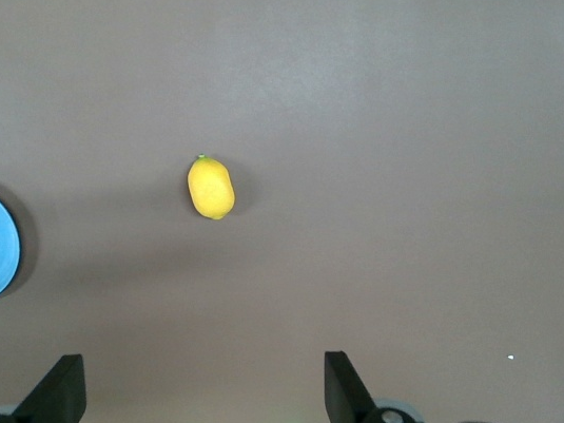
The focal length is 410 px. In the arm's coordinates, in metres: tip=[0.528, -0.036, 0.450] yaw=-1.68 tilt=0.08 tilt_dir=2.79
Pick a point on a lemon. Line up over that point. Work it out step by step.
Lemon: pixel (210, 184)
Spot straight below the gripper: (227, 196)
Gap right in the picture ≈ -0.023 m
Gap up in the picture ≈ 0.018 m
Picture right, in the arm's axes = (cos(yaw), sin(yaw)) = (cos(-1.68), sin(-1.68)) = (-0.109, -0.994)
Picture up, in the arm's axes = (-sin(yaw), cos(yaw)) = (0.994, -0.109)
Move = gap right × picture right + gap up × picture up = -0.023 × (-0.109, -0.994) + 0.018 × (0.994, -0.109) = (0.020, 0.021) m
New position = tip + move = (0.528, -0.036) + (0.020, 0.021) = (0.548, -0.015) m
Length of the move = √(0.020² + 0.021²) = 0.029 m
Lined up to begin with (within 0.02 m)? 0.029 ≥ 0.02, so no
